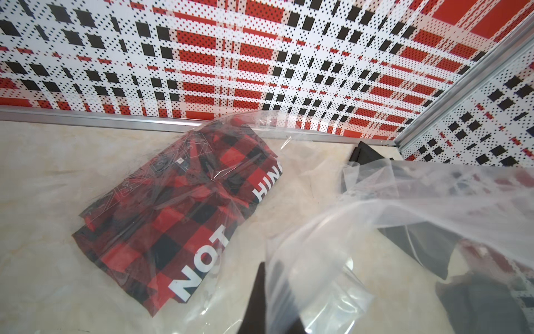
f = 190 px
Determine whether the folded shirt is narrower than 33 centimeters. (Y/N) Answer: Y
